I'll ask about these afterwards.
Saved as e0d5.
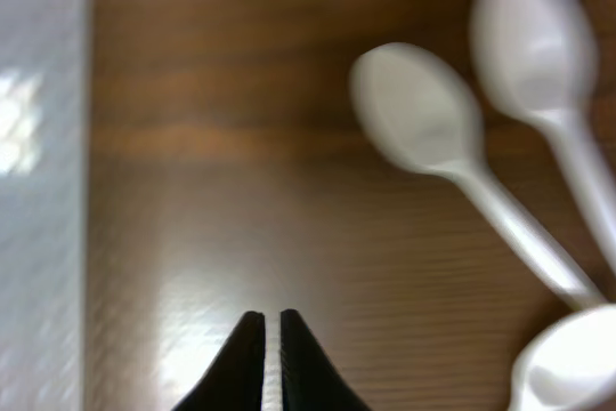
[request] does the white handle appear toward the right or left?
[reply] Right.
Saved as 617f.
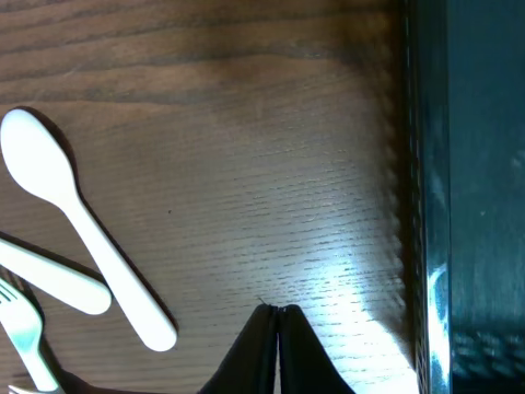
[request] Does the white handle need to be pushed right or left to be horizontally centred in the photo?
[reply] Right.
